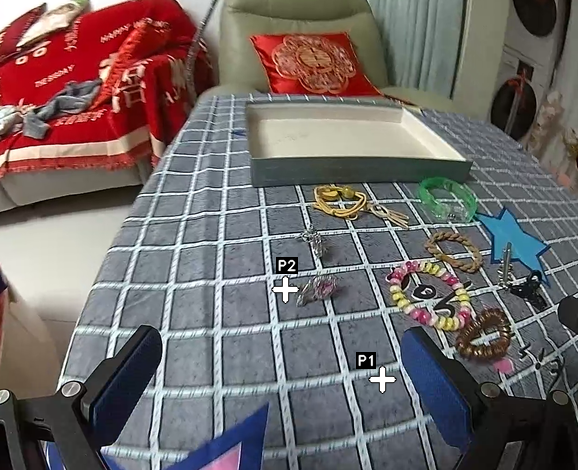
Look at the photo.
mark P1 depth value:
16 cm
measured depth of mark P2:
21 cm
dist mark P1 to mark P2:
9 cm
